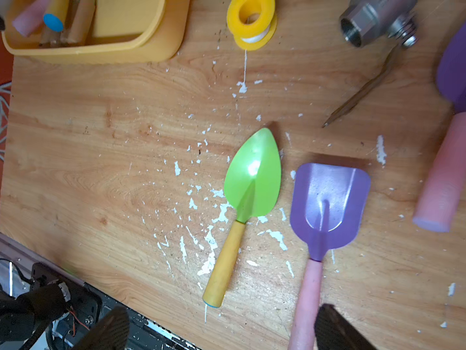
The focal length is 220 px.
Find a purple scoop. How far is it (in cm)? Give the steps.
Location: (331, 193)
Opposite edges: (321, 260), (335, 166)
Apparent size = √((335 - 321)² + (260 - 166)²) = 95 px
Actual size ≈ 9.8 cm
Distance = focal length × actual size / apparent size = 220 × 9.8 / 95 = 22.7 cm
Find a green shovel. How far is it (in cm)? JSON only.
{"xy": [254, 172], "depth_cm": 28.0}
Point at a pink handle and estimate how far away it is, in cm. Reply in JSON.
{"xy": [437, 202], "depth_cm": 18.8}
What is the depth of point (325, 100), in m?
0.255
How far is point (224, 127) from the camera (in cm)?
30.3
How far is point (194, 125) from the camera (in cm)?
32.2
